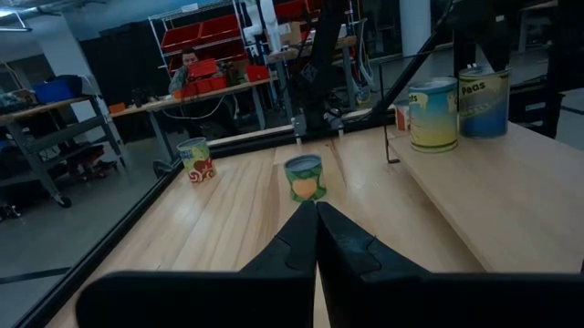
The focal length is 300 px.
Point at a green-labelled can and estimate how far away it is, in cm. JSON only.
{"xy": [303, 167], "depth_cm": 47.4}
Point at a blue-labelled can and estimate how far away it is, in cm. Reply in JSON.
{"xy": [432, 94], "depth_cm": 41.6}
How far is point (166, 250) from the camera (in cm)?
43.6
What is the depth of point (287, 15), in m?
2.327
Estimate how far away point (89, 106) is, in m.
3.603
